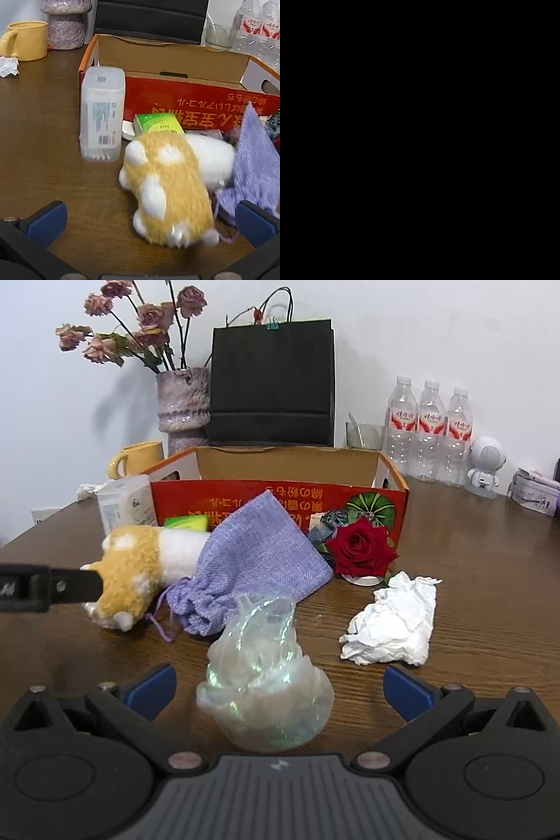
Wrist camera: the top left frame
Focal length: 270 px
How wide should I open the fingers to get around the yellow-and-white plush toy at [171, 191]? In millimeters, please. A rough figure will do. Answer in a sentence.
I'd say 52 mm.

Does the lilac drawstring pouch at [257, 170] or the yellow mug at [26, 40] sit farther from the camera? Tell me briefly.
the yellow mug

